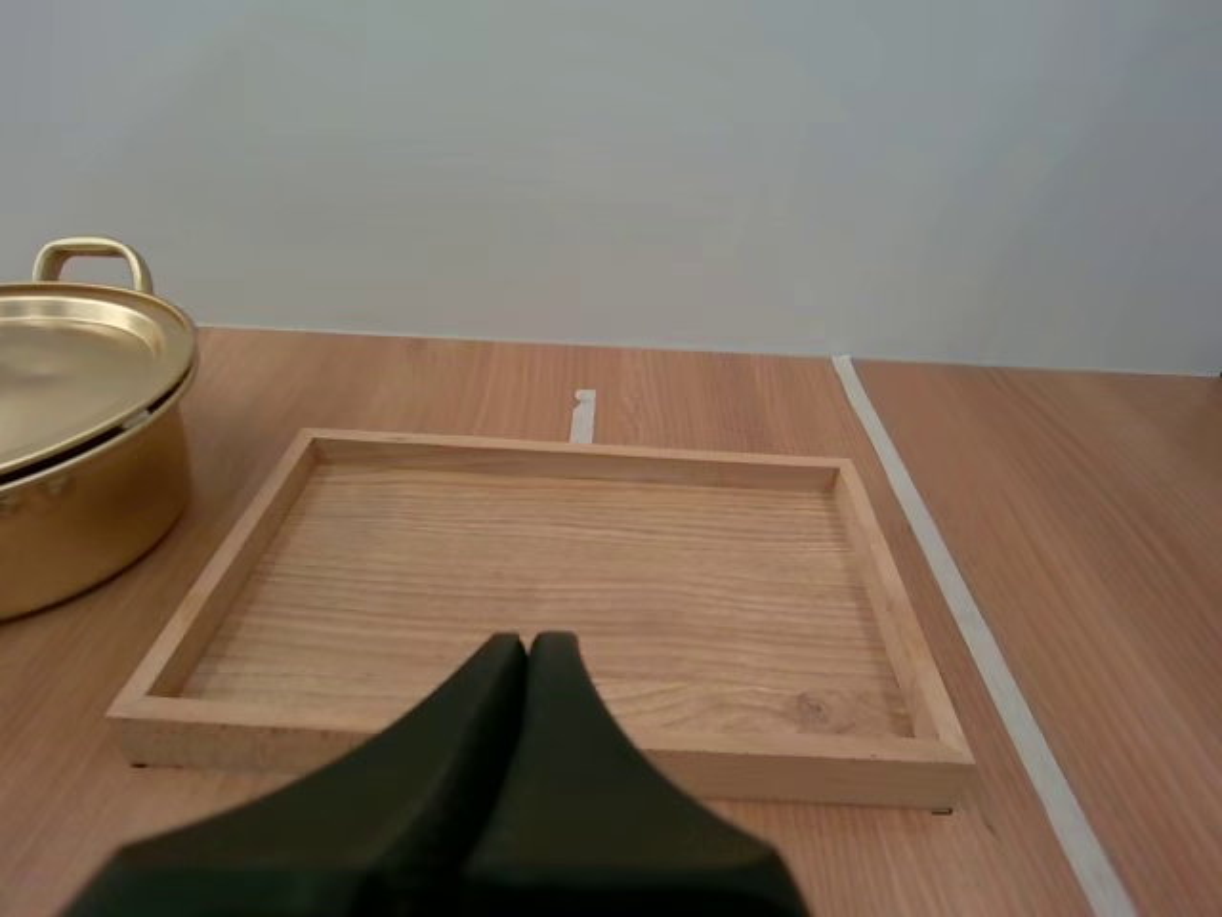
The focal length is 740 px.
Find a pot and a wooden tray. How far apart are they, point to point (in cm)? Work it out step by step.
Pot: at (100, 362), depth ≈ 29.6 cm
Wooden tray: at (728, 587), depth ≈ 29.6 cm
Gap across the image ≈ 26.9 cm
Depth gap = 29.6 - 29.6 = 0.0 cm
Straight-line distance = √(gap across the image² + depth gap²) = √(26.9² + 0.0²) = 26.9 cm
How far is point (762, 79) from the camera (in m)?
0.386
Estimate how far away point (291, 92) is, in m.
0.394
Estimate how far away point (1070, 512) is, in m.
0.358
